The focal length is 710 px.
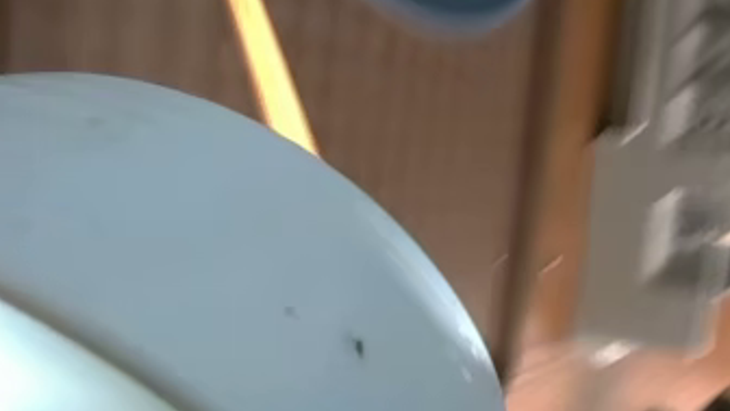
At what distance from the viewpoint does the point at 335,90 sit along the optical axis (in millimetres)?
305

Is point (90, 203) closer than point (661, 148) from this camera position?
Yes

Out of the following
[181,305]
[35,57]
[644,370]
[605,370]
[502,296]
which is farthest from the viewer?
[644,370]

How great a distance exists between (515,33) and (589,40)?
9.9cm

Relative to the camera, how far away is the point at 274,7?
0.28 meters

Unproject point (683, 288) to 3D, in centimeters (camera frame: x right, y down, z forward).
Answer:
(21.5, 5.6, 44.8)

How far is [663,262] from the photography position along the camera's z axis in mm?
458

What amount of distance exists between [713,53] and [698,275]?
0.482ft

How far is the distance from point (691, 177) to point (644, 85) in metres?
0.07

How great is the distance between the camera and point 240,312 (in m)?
0.07

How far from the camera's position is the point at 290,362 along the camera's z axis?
0.07 metres

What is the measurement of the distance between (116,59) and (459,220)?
20.3 cm

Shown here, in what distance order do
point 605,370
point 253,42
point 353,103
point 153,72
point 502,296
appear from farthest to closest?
point 605,370, point 502,296, point 353,103, point 253,42, point 153,72

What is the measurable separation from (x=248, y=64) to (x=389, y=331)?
0.687ft

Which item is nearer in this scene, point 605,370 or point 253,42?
point 253,42

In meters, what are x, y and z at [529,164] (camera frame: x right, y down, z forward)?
(0.101, -0.025, 0.426)

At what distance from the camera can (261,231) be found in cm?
7.6

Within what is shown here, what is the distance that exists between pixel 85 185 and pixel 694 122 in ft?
1.46

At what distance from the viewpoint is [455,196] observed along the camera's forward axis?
0.38m

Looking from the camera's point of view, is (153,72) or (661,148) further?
(661,148)

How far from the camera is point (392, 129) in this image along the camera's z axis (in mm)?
334

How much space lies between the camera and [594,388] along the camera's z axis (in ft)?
1.87

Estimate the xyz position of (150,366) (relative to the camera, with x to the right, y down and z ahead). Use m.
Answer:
(-0.016, 0.012, 0.058)
